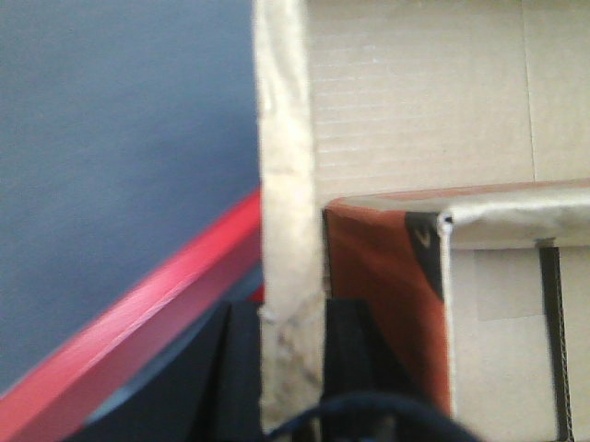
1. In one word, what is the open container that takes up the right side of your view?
Box
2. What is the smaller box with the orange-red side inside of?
A larger cardboard box
3. Estimate how far from the lens the box wall located at (288, 230) is. Give it in cm.
9.7
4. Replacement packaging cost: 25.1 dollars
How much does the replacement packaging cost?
25.1 dollars
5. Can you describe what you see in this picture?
A close-up view shows an open cardboard box with a smaller open box with orange-red sides inside it, next to a blurry red bar and a dark blue-grey surface.
6. Give me the range from the camera to the point at (543, 291). Give it in cm.
25.0
